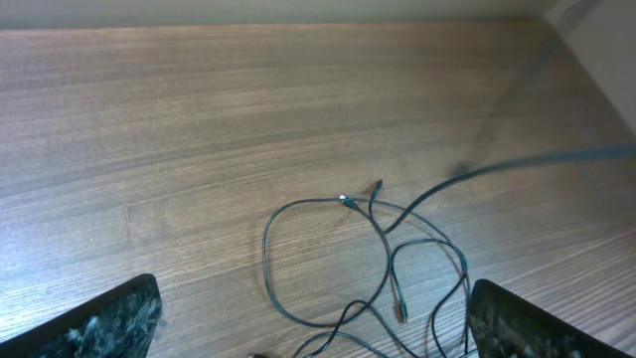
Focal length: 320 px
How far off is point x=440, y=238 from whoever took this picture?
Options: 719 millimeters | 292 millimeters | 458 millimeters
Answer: 458 millimeters
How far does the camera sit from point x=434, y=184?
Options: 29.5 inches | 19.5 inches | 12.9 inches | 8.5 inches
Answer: 19.5 inches
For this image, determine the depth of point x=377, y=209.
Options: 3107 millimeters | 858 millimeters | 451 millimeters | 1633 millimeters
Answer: 451 millimeters
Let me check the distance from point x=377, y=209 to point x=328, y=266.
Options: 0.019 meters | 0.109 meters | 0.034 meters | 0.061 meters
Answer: 0.109 meters
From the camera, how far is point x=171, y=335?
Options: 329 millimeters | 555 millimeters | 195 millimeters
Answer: 329 millimeters
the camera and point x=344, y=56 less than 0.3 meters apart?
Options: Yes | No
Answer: No
